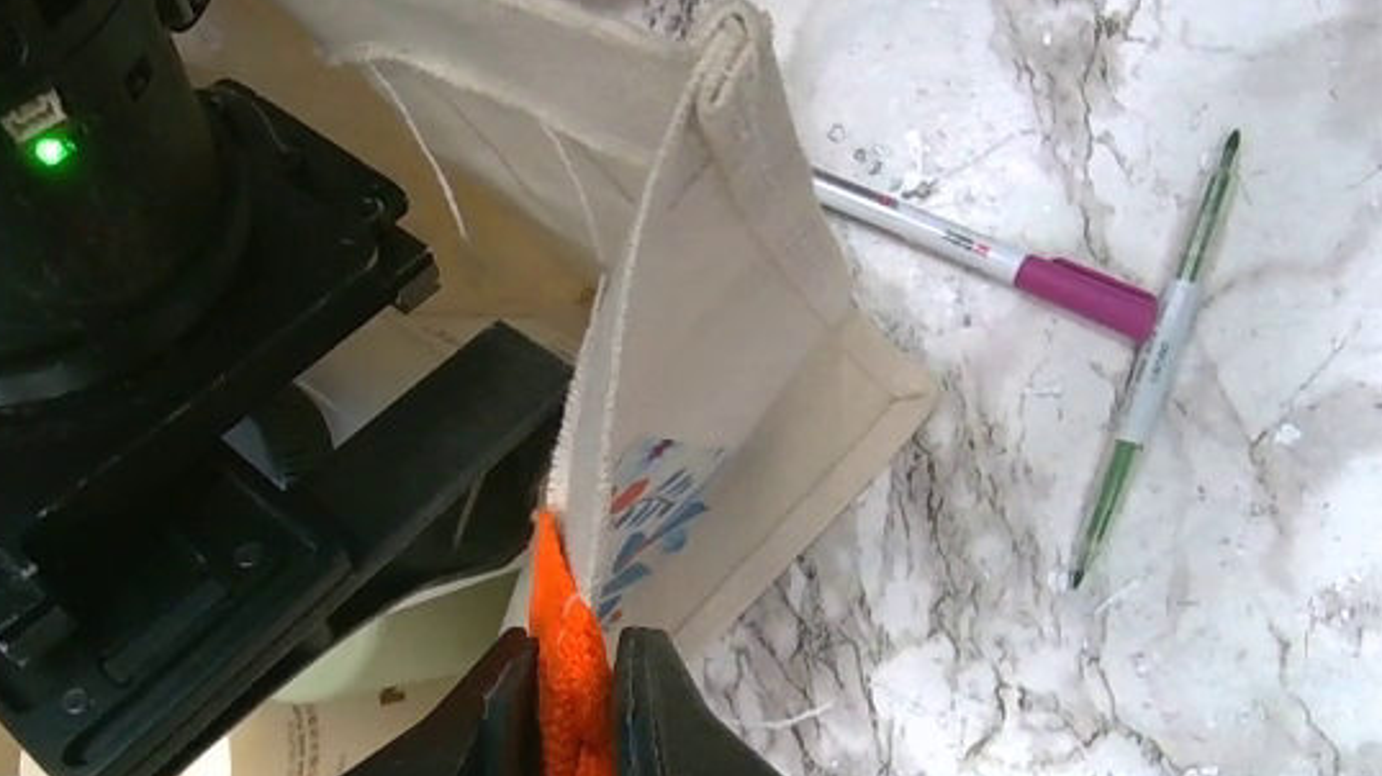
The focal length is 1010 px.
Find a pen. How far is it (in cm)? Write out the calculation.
Position in the image: (1154, 361)
Edge pixels: (1080, 583), (1237, 132)
Span in the image = √((1237 − 1080)² + (583 − 132)²) = 478 px
Actual span ≈ 13.8 cm
Distance from the camera = focal length × actual span ÷ span in the image = 1010 × 13.8 ÷ 478 = 29.2 cm
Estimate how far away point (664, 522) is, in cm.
31.7
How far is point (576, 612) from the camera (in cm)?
13.7
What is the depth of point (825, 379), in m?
0.33
